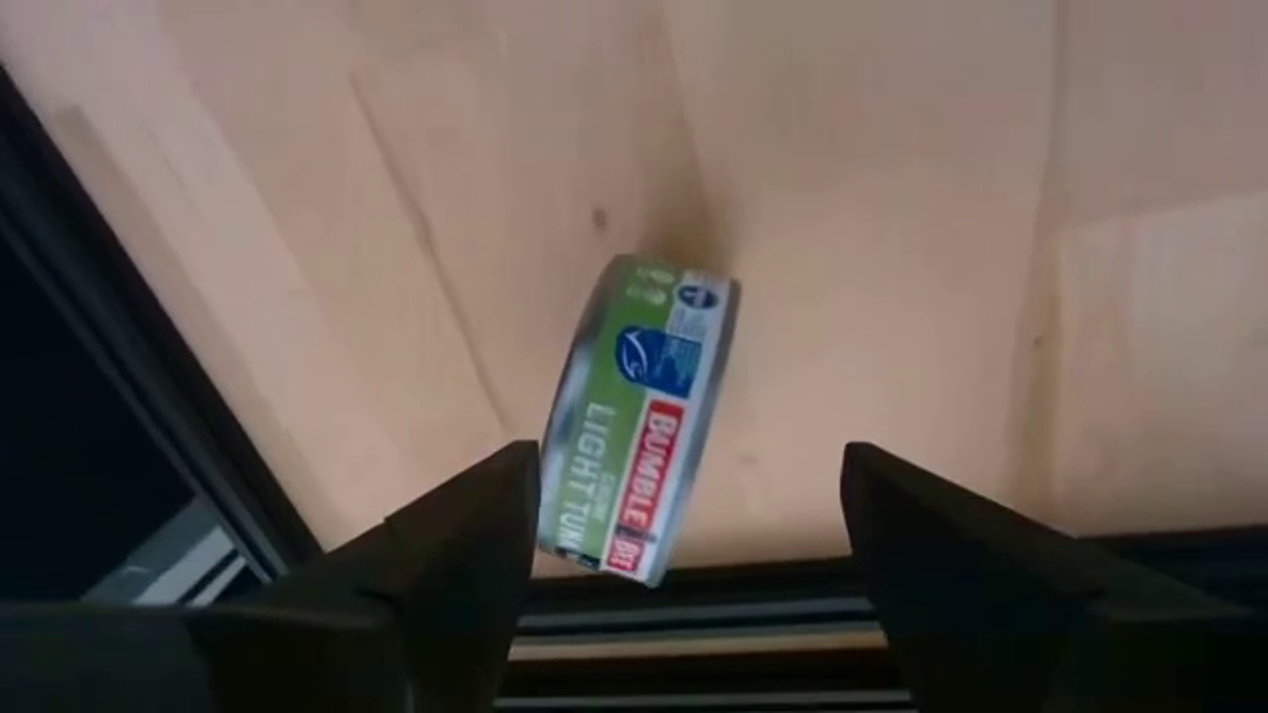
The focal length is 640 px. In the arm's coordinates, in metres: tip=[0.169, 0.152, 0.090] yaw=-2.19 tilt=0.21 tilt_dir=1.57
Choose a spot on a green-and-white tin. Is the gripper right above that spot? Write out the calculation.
Green-and-white tin: pixel (636, 397)
Where the gripper would land: (717, 361)
Offset right in the image ≈ -0.017 m
Offset up in the image ≈ -0.006 m
Image right, in the arm's axes = (cos(yaw), sin(yaw)) = (cos(-2.19), sin(-2.19)) = (-0.580, -0.814)
Image up, in the arm's axes = (-sin(yaw), cos(yaw)) = (0.814, -0.580)
Move = offset right * image right + offset up * image up = -0.017 * (-0.580, -0.814) + (-0.006) * (0.814, -0.580) = (0.005, 0.017) m
Goal = tip + move = (0.169, 0.152) + (0.005, 0.017) = (0.174, 0.169) m
Distance to move = sqrt(0.005^2 + 0.017^2) = 0.018 m
Lined up (within 0.02 m)? 0.018 < 0.02, so yes
